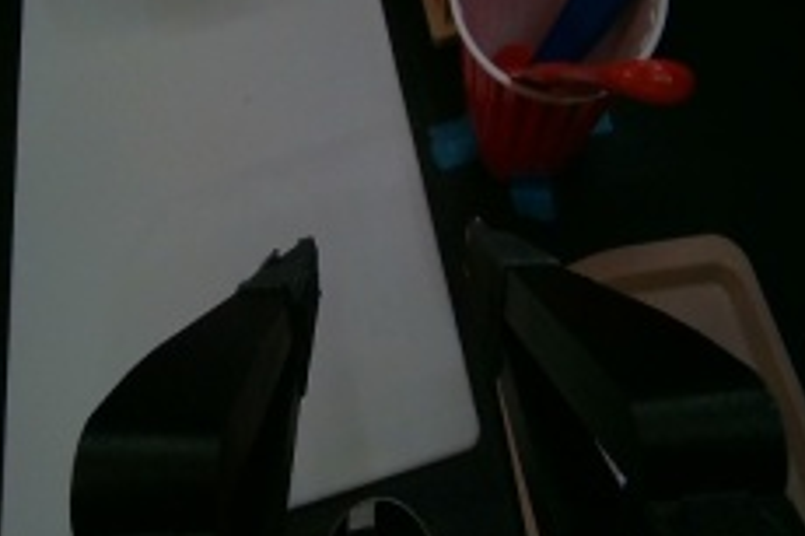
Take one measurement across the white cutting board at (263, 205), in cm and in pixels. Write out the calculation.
Actual size ≈ 26.4 cm
Edges: (17, 263), (419, 169)
Size in pixels = √((419 - 17)² + (263 - 169)²) = 413 px
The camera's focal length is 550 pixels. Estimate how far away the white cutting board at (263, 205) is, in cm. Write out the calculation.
Distance from the camera = focal length · actual size / size in pixels = 550 · 26.4 / 413 = 35.2 cm
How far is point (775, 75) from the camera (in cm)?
34.2
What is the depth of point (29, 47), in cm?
41.6
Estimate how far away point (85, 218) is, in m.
0.359
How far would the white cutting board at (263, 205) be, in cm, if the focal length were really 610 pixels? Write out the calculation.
Distance from the camera = focal length · actual size / size in pixels = 610 · 26.4 / 413 = 39.0 cm
